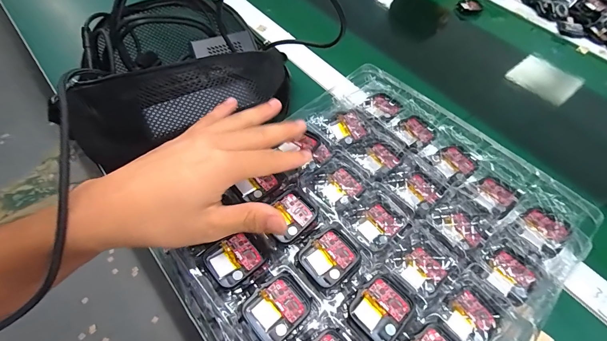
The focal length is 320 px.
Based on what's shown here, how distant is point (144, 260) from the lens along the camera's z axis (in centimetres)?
101.7

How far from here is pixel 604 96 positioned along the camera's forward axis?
0.520 meters

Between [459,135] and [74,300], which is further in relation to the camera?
[74,300]

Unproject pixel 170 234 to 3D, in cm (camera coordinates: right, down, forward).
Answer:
(-9.2, 4.5, 22.3)

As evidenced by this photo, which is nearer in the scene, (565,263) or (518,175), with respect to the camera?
(565,263)

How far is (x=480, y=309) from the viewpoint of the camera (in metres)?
0.254

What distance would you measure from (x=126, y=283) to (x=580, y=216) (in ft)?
3.602

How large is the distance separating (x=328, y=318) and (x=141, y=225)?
0.147 metres

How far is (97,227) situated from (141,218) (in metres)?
0.028

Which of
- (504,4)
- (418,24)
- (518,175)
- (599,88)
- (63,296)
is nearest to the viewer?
(518,175)

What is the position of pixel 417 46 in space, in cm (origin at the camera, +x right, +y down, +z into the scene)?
(41.3, -44.8, 115.6)

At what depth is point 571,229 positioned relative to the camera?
277 millimetres

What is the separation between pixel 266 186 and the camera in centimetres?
29.4

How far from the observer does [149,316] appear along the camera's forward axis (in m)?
0.946

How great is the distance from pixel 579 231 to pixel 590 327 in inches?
4.30

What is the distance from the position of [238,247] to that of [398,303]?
0.129 m

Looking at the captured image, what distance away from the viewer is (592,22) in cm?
59.5

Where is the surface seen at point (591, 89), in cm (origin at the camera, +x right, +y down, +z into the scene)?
(47.6, -13.5, 52.8)

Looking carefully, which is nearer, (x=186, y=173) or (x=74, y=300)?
(x=186, y=173)

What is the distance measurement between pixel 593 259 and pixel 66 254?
0.585 metres

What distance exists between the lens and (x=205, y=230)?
0.738ft

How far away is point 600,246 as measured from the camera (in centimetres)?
41.8

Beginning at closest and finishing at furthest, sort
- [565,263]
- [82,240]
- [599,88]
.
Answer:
[82,240], [565,263], [599,88]
